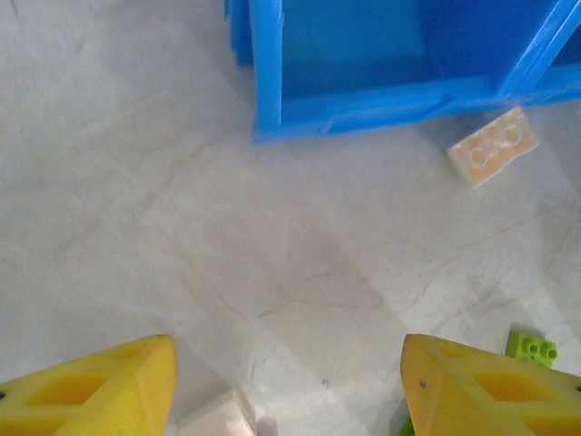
Suppose the image is cut down the middle and the two halves trade places. Would the pale beige plastic brick at (481, 154) then sit in the right-hand half? -> no
Sweeping upward from the bottom border of the picture, would the pale beige plastic brick at (481, 154) be reached after the green lego at (523, 347)? -> yes
If the pale beige plastic brick at (481, 154) is the target, which direction of camera turn would correct the aim, left or right? -> right
Using the usual image convention with the origin at the top-left corner, which has a smaller row index: the pale beige plastic brick at (481, 154) or the green lego at (523, 347)? -> the pale beige plastic brick
Would a sideways shift to the camera's right take the gripper away from or toward the green lego at (523, 347)? -> toward
